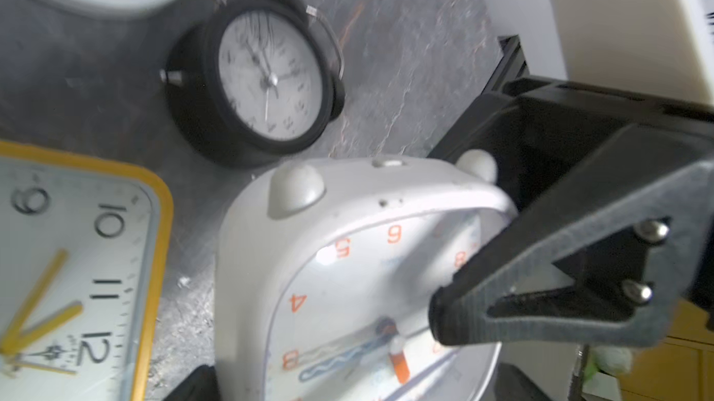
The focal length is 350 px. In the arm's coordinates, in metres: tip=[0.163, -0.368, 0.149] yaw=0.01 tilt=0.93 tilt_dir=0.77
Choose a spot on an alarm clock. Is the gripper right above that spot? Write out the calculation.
Alarm clock: at (321, 390)
Spot straight below the gripper: (345, 370)
Error right in the image ≈ -0.006 m
Error up in the image ≈ -0.004 m
Image right, in the arm's axes = (cos(yaw), sin(yaw)) = (cos(0.01), sin(0.01)) = (1.000, 0.010)
Image up, in the arm's axes = (-sin(yaw), cos(yaw)) = (-0.010, 1.000)
Move = error right × image right + error up × image up = -0.006 × (1.000, 0.010) + (-0.004) × (-0.010, 1.000) = (-0.006, -0.004) m
Target = tip + move = (0.163, -0.368) + (-0.006, -0.004) = (0.157, -0.372) m
Length of the move = √((-0.006)² + (-0.004)²) = 0.007 m
Lined up (within 0.02 m)? 0.007 < 0.02, so yes
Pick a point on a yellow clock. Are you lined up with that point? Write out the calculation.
Yellow clock: at (19, 238)
Spot straight below the gripper: (345, 370)
Error right in the image ≈ -0.070 m
Error up in the image ≈ 0.035 m
Image right, in the arm's axes = (cos(yaw), sin(yaw)) = (cos(0.01), sin(0.01)) = (1.000, 0.010)
Image up, in the arm's axes = (-sin(yaw), cos(yaw)) = (-0.010, 1.000)
Move = error right × image right + error up × image up = -0.070 × (1.000, 0.010) + 0.035 × (-0.010, 1.000) = (-0.070, 0.034) m
Target = tip + move = (0.163, -0.368) + (-0.070, 0.034) = (0.093, -0.334) m
Length of the move = √((-0.070)² + 0.034²) = 0.078 m
Lined up (within 0.02 m)? 0.078 ≥ 0.02, so no
